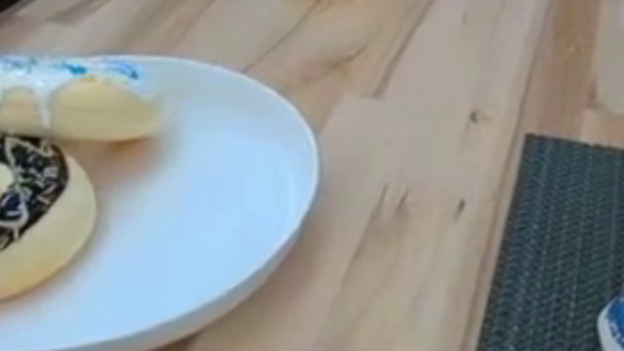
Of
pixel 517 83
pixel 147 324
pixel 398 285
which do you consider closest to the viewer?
pixel 147 324

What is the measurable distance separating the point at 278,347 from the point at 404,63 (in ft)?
0.731

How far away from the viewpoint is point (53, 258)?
30.2 cm

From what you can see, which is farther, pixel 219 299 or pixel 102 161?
pixel 102 161

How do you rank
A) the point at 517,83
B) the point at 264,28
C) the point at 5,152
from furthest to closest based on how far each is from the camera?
1. the point at 264,28
2. the point at 517,83
3. the point at 5,152

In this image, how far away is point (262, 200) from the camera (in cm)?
33.9

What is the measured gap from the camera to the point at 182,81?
1.311 feet

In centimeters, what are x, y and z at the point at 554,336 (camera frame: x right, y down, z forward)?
(9.3, 6.2, 27.2)

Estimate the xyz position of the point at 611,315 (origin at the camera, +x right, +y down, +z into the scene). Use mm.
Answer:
(111, 51, 259)

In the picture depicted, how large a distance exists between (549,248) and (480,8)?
0.785 feet

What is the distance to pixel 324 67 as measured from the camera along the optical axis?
0.444 meters

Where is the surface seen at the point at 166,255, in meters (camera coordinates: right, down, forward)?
(-0.058, 0.034, 0.318)

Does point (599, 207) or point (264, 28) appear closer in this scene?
point (599, 207)

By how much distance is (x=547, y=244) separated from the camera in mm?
315

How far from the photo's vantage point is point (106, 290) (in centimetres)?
30.3

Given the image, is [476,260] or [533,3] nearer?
[476,260]

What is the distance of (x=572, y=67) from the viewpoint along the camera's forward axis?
0.436 meters

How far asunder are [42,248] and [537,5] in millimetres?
355

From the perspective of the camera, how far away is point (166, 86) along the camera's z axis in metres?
0.401

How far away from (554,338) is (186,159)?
7.54 inches

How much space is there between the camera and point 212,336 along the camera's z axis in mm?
285

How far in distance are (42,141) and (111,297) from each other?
0.076m

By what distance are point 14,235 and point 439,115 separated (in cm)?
21.2
